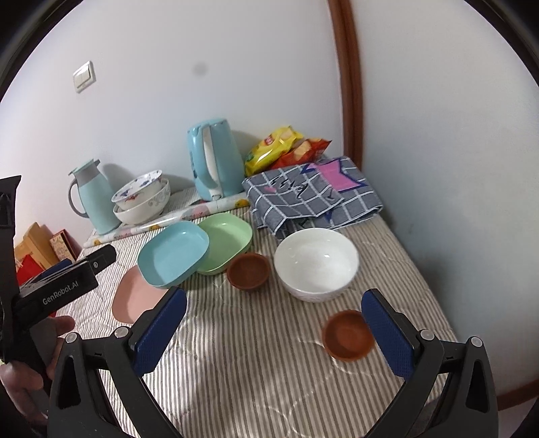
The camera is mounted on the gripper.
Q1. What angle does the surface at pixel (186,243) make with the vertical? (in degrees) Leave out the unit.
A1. 79

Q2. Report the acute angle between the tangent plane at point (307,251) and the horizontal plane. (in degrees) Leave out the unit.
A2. 43

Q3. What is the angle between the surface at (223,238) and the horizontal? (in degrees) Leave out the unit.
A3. 3

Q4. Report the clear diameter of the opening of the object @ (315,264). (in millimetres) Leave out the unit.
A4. 115

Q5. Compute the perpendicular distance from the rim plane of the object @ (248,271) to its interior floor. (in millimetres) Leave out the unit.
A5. 22

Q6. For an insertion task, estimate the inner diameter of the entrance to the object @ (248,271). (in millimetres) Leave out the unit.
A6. 62

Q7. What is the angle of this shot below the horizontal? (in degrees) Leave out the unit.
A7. 39

